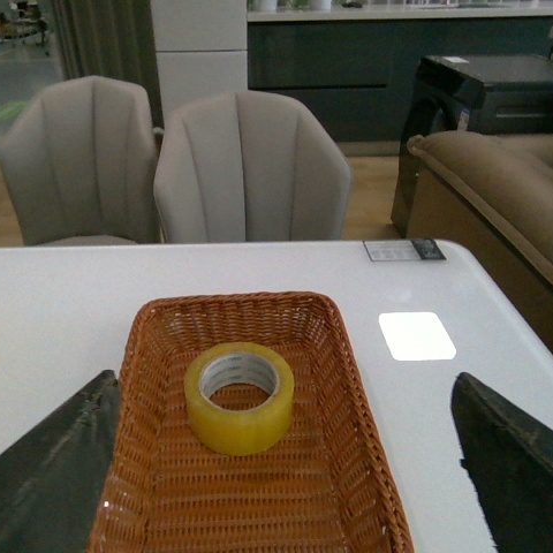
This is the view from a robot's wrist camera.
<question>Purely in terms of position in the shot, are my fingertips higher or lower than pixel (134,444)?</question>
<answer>higher</answer>
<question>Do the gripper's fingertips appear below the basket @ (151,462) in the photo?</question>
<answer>no</answer>
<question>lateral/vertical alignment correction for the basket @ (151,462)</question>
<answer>10.0 centimeters left, 29.7 centimeters down</answer>
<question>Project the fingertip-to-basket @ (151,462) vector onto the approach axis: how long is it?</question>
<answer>about 21.4 centimeters</answer>
